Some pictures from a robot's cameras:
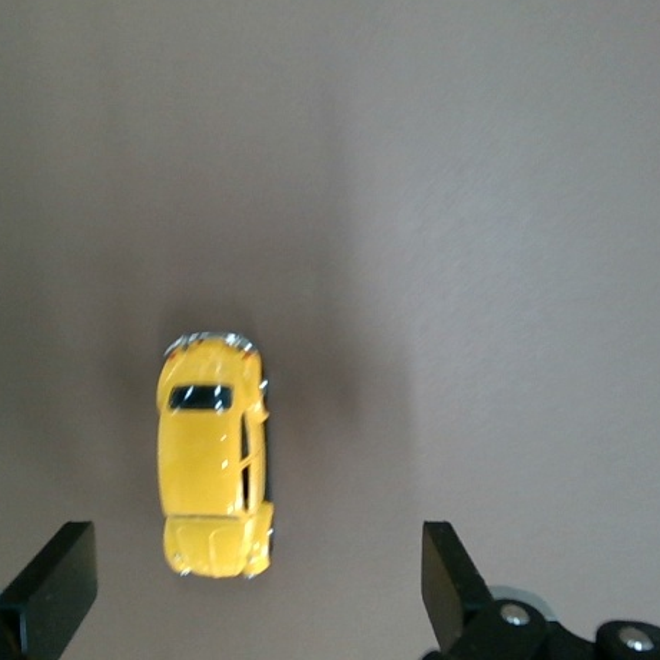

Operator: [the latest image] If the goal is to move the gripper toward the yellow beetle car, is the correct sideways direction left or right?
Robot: left
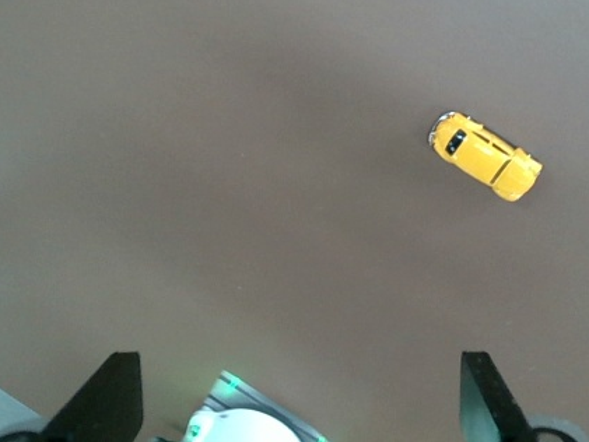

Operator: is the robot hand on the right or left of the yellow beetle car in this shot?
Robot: left
